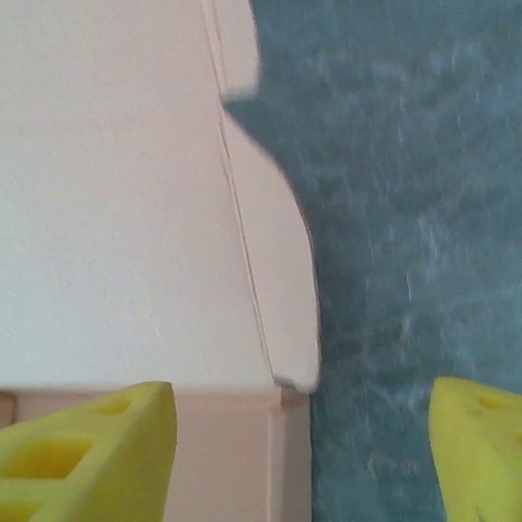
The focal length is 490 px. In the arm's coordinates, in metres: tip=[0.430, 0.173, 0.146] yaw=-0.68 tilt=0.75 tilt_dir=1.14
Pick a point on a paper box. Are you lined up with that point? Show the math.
Paper box: pixel (80, 196)
Spot straight below the gripper: (364, 373)
Error right in the image ≈ -0.081 m
Error up in the image ≈ 0.058 m
Image right, in the arm's axes = (cos(yaw), sin(yaw)) = (cos(-0.68), sin(-0.68)) = (0.778, -0.629)
Image up, in the arm's axes = (-sin(yaw), cos(yaw)) = (0.629, 0.778)
Move = error right × image right + error up × image up = -0.081 × (0.778, -0.629) + 0.058 × (0.629, 0.778) = (-0.027, 0.096) m
Goal = tip + move = (0.430, 0.173) + (-0.027, 0.096) = (0.403, 0.269) m
Length of the move = √((-0.027)² + 0.096²) = 0.100 m
Lined up (within 0.02 m)? 0.100 ≥ 0.02, so no
